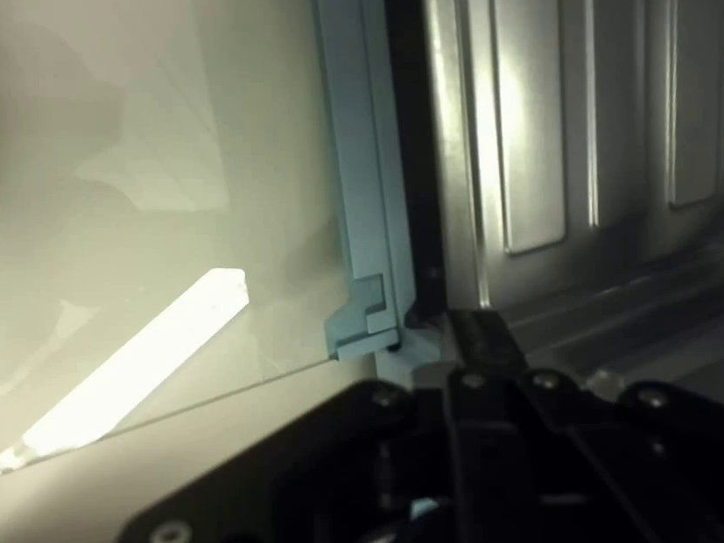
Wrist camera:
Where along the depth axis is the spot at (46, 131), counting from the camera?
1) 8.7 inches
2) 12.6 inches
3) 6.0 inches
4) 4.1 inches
1
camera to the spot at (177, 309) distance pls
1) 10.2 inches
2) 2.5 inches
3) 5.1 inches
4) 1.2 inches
1
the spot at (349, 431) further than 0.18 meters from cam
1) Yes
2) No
2
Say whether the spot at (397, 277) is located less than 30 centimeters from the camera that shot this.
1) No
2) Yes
2
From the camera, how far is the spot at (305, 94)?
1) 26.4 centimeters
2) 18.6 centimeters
1
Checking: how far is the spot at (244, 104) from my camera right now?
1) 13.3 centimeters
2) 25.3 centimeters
2
